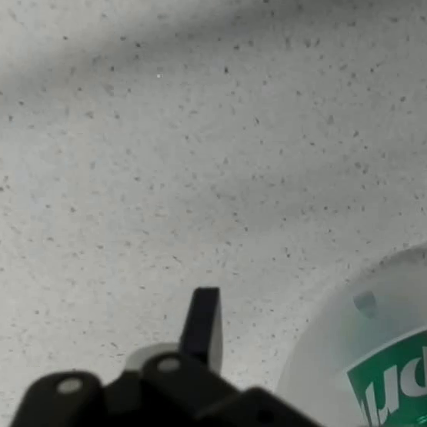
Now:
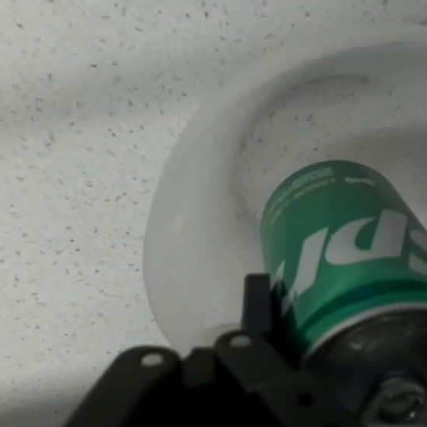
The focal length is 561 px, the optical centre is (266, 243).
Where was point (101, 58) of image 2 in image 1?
hidden
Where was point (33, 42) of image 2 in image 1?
[152, 296]
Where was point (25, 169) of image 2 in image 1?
hidden
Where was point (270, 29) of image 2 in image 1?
[339, 256]
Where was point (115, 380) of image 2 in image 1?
on the gripper
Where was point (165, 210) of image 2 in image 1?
out of view
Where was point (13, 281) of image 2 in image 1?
out of view
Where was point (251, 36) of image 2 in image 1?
[324, 263]
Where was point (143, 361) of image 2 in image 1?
on the gripper
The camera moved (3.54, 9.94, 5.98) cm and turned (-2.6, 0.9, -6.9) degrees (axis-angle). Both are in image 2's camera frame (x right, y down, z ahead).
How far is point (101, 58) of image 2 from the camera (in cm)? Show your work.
Same point in image 1: hidden, so can't triangulate
Depth by eye ≈ 26.6 cm
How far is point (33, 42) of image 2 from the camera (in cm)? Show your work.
Same point in image 1: (152, 296)
Lens distortion: small
Corrected for the turn = (152, 296) rotated by (2.6, -0.9, 6.9) degrees = (139, 256)
Parallax in y = 256 - 42 = 214 px
Pixels from centre = 256 - 243 = 13 px
Depth = (focal length · move down - pixels from centre · move ahead) / parallax = (561 · 9.94 - 13 · 5.98) / 214 = (5576.34 - 77.74) / 214 = 5498.6 / 214 = 25.7 cm
